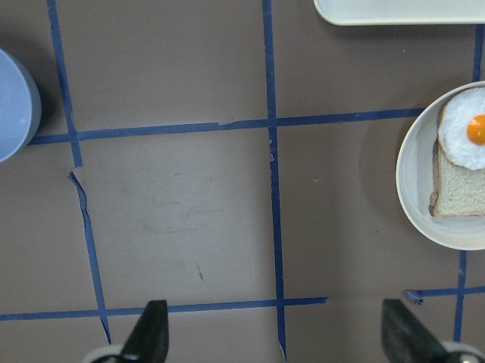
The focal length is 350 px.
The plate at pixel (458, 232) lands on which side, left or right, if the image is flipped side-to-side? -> Left.
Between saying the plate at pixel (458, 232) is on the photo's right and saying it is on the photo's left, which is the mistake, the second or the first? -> The second.
